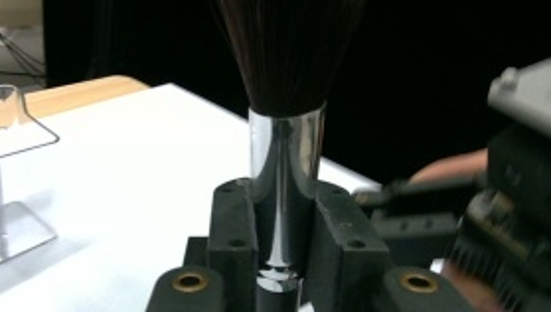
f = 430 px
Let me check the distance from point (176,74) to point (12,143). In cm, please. About 86.3cm.
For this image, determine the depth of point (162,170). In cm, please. About 43.0cm.
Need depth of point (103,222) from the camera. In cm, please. About 34.0cm.
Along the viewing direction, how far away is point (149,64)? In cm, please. About 115.1cm.
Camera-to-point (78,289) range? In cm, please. About 27.6cm.
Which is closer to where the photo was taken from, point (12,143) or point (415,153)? Point (12,143).
